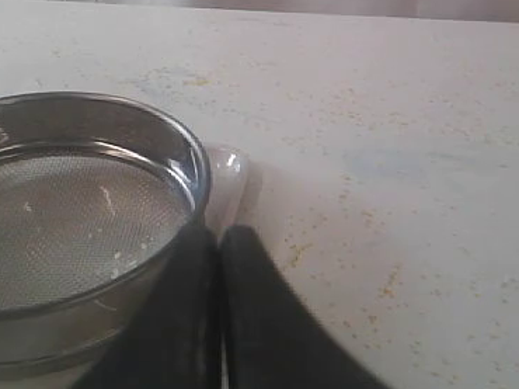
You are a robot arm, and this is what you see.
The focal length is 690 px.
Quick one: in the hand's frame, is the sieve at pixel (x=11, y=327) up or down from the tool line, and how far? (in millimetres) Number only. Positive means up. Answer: -128
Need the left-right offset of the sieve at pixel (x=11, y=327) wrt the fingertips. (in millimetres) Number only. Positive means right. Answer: -85
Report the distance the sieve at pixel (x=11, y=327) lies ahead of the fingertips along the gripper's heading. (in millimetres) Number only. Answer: 151
